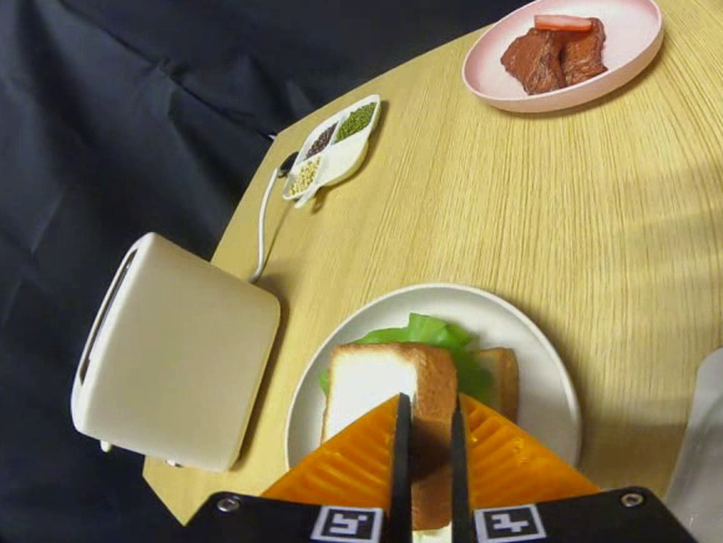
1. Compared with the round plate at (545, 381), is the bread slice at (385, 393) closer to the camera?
Yes
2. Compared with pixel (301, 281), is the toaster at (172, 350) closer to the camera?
Yes
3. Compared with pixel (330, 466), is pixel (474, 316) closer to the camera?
No
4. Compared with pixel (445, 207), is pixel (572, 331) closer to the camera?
Yes
